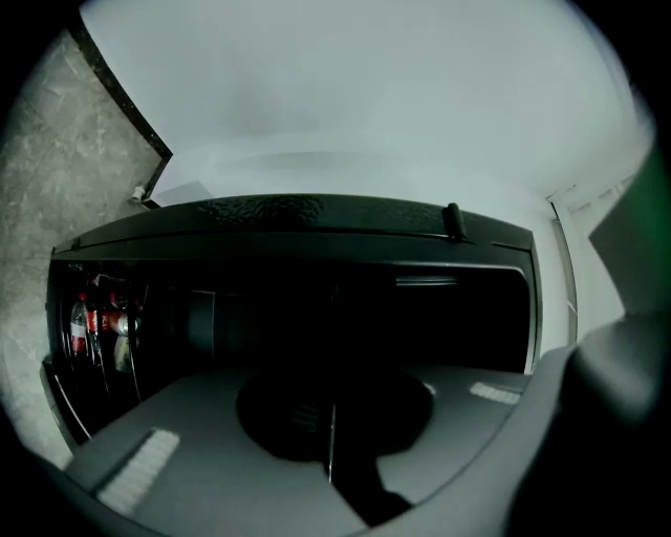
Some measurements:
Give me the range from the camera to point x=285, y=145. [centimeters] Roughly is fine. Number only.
52
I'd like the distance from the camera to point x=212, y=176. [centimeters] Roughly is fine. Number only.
50
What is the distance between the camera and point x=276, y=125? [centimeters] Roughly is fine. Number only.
47
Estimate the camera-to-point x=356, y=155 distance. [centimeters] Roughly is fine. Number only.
53
